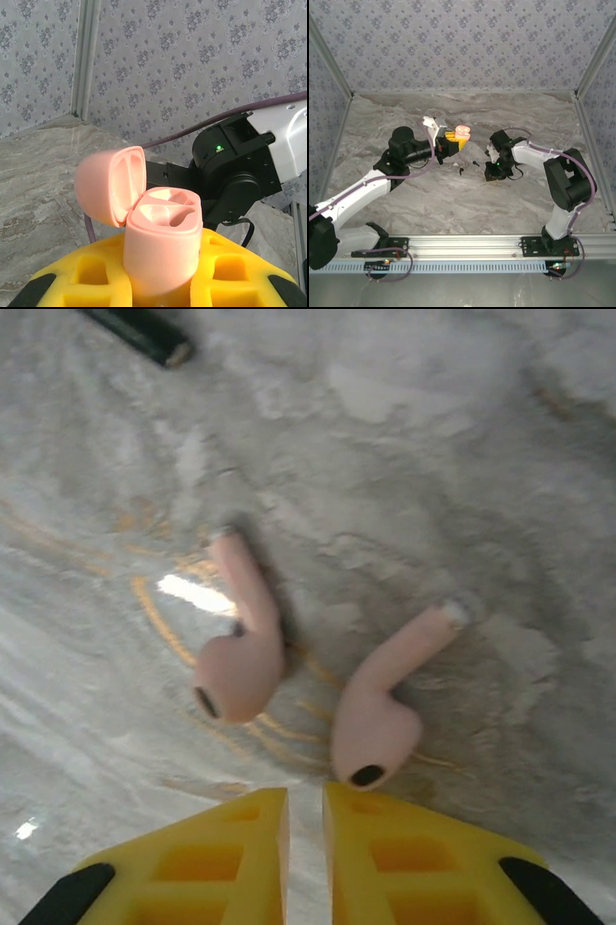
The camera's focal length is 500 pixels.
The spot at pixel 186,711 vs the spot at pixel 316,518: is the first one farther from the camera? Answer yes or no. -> Yes
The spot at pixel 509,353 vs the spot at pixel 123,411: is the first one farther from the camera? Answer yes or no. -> No
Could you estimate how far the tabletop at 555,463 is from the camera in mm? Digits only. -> 65
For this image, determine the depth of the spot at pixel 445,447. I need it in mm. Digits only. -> 68
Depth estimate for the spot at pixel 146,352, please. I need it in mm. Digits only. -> 71
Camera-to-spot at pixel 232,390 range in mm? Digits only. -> 75
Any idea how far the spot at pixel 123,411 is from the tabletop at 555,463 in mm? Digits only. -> 67
